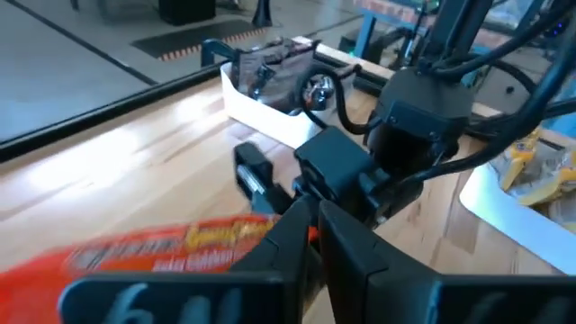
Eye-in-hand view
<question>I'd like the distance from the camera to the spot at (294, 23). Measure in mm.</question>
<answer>Roughly 3681mm from the viewpoint.</answer>
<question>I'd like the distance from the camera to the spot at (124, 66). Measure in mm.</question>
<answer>Roughly 2338mm from the viewpoint.</answer>
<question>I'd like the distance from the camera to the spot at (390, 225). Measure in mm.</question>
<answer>Roughly 381mm from the viewpoint.</answer>
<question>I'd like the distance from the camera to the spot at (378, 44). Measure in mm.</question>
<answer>Roughly 1920mm from the viewpoint.</answer>
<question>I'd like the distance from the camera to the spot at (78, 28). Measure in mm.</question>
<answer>Roughly 2753mm from the viewpoint.</answer>
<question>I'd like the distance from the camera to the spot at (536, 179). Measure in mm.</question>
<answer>Roughly 362mm from the viewpoint.</answer>
